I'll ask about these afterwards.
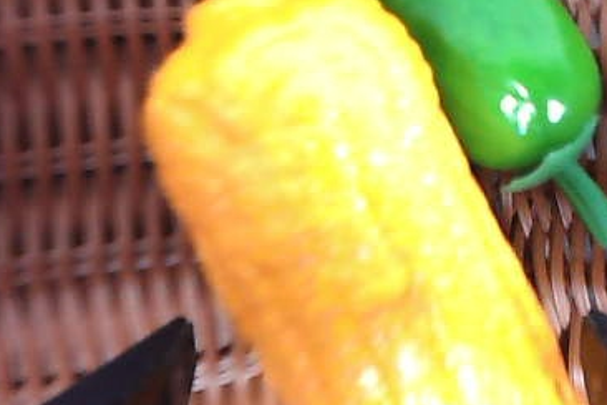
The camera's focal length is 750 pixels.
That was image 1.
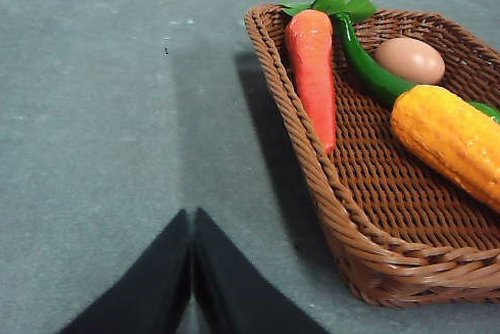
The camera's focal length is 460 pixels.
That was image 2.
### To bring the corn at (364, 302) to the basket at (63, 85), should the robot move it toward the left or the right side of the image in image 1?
Left

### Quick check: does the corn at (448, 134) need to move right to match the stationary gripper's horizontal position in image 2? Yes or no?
No

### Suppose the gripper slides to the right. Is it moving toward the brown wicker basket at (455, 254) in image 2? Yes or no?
Yes

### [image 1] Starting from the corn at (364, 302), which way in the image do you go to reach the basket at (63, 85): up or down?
Up

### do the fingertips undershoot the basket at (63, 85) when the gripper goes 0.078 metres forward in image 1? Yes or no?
No

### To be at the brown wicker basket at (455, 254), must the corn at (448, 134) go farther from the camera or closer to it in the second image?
Closer

